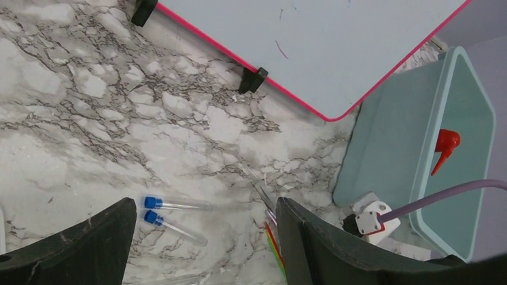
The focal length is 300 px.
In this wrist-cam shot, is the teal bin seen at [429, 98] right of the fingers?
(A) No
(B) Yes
B
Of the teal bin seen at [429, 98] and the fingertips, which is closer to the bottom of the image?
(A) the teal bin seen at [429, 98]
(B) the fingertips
B
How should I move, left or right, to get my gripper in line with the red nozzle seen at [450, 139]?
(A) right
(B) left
A
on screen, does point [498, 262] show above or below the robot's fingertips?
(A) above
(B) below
B
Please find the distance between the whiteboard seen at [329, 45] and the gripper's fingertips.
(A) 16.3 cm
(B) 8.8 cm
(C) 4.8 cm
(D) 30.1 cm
D
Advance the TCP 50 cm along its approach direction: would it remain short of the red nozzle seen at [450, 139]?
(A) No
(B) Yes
A
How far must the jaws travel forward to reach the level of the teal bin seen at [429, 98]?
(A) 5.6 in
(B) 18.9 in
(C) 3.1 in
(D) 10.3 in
D
